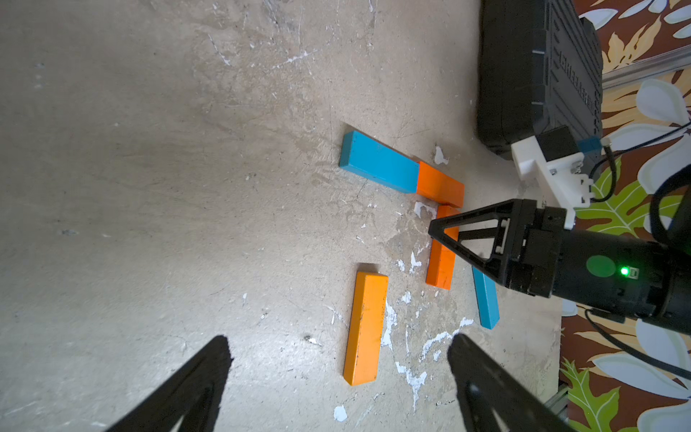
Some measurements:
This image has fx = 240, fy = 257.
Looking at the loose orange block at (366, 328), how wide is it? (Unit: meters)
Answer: Around 0.032m across.
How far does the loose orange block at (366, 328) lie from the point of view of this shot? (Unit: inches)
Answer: The depth is 8.4in.
